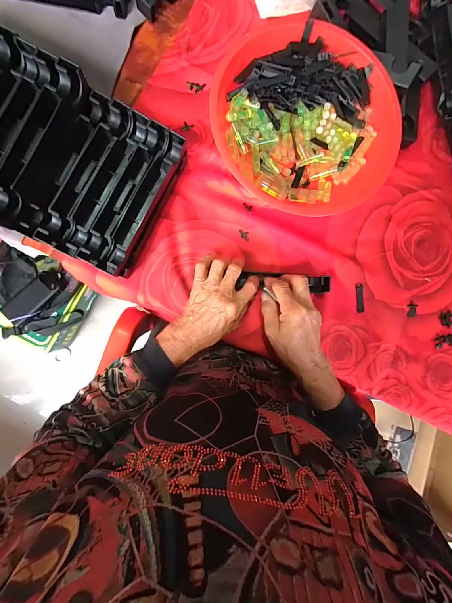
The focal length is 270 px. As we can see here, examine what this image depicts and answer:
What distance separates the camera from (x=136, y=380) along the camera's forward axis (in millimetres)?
330

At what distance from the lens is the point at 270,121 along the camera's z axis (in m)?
0.368

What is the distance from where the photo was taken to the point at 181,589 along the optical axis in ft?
0.460

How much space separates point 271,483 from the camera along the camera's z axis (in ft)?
0.678

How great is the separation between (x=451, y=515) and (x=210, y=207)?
127.0 centimetres

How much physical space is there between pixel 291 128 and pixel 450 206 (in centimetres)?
30.5

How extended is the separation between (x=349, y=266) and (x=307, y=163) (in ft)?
0.552

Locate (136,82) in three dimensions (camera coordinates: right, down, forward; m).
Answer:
(-0.131, -0.320, 0.393)

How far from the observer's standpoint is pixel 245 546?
0.159 metres

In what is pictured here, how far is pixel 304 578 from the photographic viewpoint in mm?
153

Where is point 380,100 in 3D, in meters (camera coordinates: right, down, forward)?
(0.212, -0.275, 0.368)

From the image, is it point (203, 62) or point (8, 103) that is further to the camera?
point (203, 62)

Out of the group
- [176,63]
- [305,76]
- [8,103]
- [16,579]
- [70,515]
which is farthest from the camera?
[176,63]

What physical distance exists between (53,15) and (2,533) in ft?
1.998

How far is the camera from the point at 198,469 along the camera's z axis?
7.98 inches

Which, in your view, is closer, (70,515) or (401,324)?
(70,515)

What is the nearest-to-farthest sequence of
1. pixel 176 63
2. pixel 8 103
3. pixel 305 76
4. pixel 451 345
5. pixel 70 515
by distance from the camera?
pixel 70 515 → pixel 8 103 → pixel 305 76 → pixel 176 63 → pixel 451 345

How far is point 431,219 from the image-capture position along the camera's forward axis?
1.471 ft

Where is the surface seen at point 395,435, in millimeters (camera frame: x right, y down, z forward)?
(498, 394, 789)

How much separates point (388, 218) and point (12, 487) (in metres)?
0.570

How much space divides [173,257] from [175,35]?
0.332 meters

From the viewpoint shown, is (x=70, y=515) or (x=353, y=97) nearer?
(x=70, y=515)

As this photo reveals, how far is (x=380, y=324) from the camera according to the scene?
42.7cm
